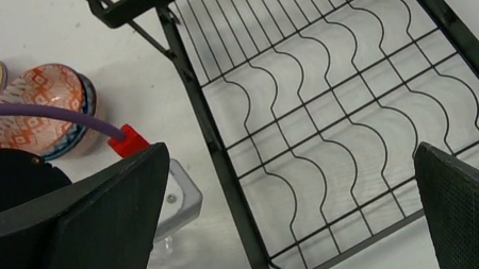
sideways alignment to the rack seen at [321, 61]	right: 4 centimetres
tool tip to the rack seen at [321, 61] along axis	26 centimetres
